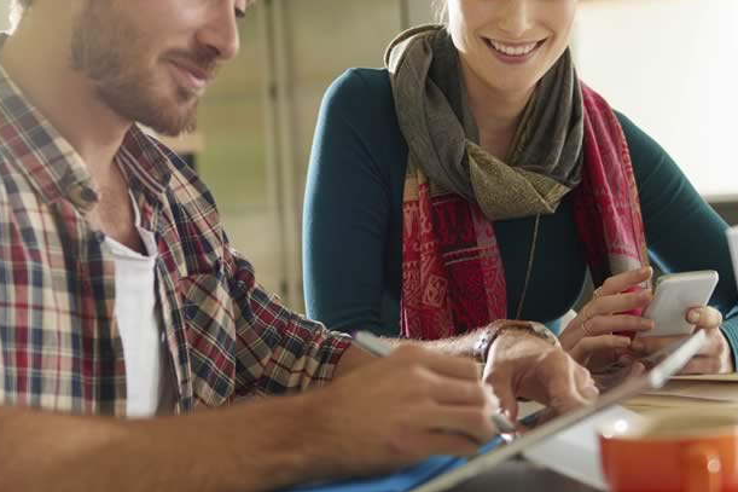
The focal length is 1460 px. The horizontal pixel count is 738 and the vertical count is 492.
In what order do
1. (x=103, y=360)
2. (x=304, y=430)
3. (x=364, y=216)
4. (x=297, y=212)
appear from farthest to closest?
(x=297, y=212) > (x=364, y=216) > (x=103, y=360) > (x=304, y=430)

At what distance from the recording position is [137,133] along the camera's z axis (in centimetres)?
153

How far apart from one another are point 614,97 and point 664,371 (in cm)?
486

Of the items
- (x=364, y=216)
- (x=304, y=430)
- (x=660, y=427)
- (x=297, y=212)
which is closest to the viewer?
(x=660, y=427)

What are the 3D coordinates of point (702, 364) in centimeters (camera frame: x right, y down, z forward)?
(37, 13, 161)

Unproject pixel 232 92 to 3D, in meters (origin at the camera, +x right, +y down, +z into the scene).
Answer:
(-0.57, -0.65, 6.17)

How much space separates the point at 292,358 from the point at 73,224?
0.33 m

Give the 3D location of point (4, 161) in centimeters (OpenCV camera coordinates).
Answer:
(-32, -7, 128)

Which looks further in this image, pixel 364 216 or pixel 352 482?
pixel 364 216

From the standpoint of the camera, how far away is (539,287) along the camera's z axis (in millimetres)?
2211

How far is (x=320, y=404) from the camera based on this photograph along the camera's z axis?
103cm

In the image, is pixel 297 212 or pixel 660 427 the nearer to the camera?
pixel 660 427

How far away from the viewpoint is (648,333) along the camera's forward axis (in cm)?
159

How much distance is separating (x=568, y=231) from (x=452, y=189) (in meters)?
0.22

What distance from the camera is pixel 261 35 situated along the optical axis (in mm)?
6036

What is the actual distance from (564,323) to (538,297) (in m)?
0.19

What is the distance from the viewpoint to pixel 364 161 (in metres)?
2.12

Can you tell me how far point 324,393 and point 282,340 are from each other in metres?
0.51

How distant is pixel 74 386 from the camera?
1.28 meters

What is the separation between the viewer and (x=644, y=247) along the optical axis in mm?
2200

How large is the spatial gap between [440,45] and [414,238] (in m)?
0.34

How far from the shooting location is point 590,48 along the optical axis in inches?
220

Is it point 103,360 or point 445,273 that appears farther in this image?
point 445,273
